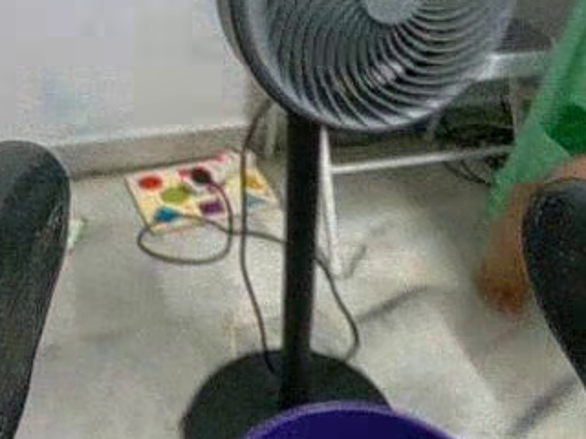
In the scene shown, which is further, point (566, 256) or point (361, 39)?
point (361, 39)

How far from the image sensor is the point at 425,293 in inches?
49.23

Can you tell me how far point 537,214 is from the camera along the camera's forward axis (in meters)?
0.10

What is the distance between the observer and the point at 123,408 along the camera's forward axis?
103.1cm

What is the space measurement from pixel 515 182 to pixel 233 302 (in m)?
0.50

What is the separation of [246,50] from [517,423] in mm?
716

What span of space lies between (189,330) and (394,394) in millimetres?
317

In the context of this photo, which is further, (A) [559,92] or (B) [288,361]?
(A) [559,92]

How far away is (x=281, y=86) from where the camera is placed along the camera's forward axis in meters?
0.59

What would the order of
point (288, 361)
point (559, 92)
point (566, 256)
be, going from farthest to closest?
point (559, 92)
point (288, 361)
point (566, 256)

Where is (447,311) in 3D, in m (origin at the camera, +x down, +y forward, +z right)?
(0.146, 1.220, 0.244)

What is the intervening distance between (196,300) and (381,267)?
12.63 inches

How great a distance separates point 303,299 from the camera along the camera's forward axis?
871mm

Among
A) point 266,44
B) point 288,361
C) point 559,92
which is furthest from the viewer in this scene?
point 559,92

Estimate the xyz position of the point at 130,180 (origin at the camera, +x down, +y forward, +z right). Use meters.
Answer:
(-0.076, 1.438, -0.316)

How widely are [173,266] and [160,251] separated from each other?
0.04 meters

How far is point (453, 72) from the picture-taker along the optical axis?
0.63 meters

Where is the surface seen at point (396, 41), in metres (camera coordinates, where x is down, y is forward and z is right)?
(-0.147, 0.608, 0.084)

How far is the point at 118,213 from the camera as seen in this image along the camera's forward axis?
1362mm

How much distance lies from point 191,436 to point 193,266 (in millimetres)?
349

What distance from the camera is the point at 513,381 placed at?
3.664 ft

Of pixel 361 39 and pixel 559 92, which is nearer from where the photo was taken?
pixel 361 39

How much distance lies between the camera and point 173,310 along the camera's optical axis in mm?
1180
